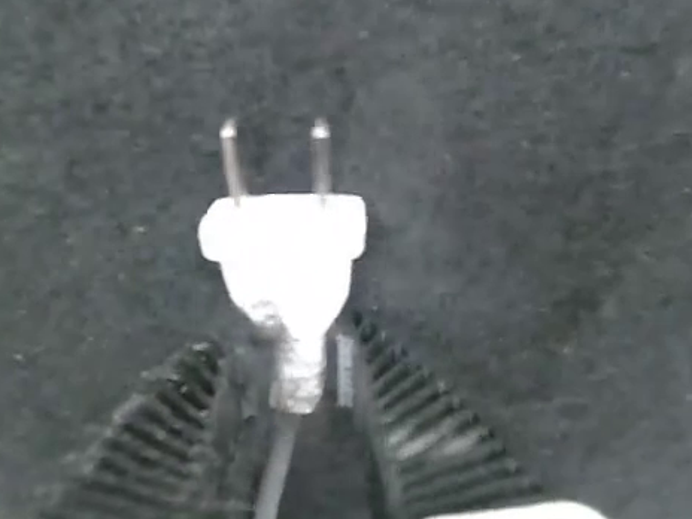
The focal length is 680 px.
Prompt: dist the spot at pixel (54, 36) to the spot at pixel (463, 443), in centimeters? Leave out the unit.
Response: 8.0

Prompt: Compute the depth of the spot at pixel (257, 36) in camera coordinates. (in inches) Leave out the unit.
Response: 3.8

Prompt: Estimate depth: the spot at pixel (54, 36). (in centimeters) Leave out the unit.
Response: 9.3

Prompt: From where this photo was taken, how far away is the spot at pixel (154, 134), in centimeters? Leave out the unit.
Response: 10.0

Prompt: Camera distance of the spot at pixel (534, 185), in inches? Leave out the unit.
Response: 4.4

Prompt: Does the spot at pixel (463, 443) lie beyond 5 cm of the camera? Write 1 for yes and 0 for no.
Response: 1

